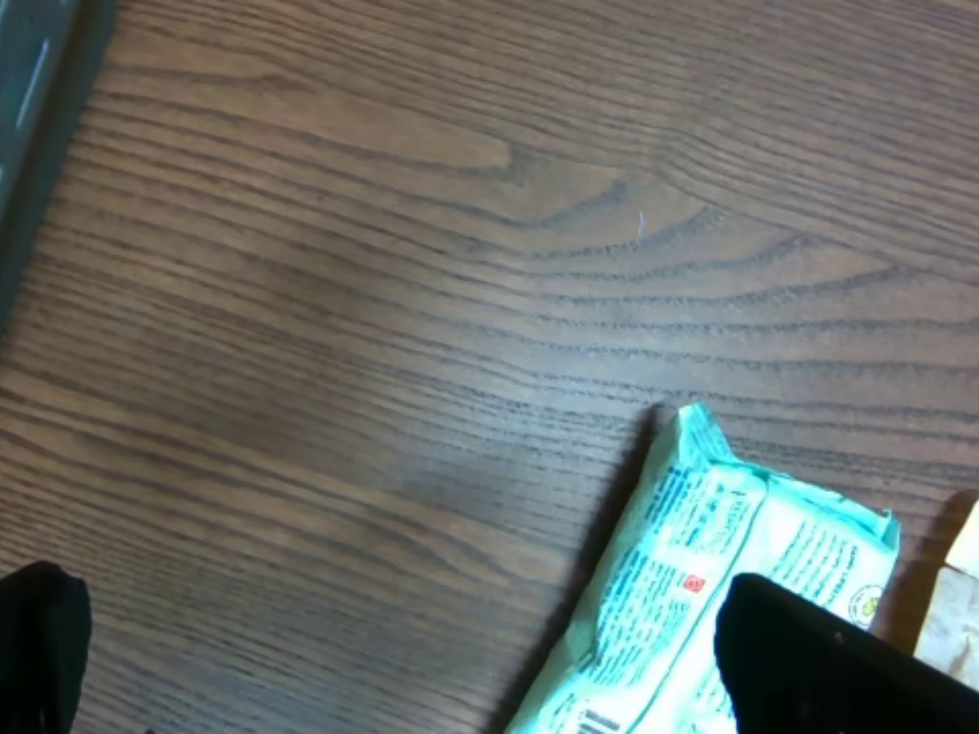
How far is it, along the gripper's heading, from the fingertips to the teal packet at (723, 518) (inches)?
3.0 in
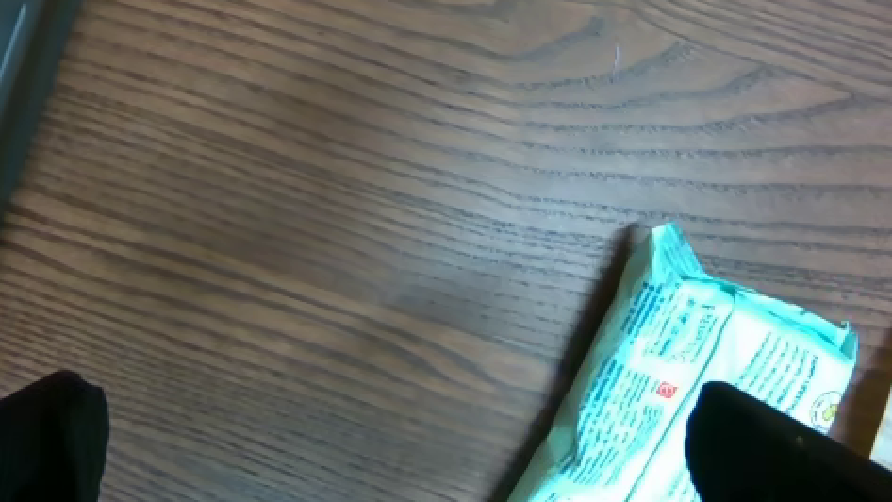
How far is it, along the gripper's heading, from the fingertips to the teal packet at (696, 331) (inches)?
3.0 in
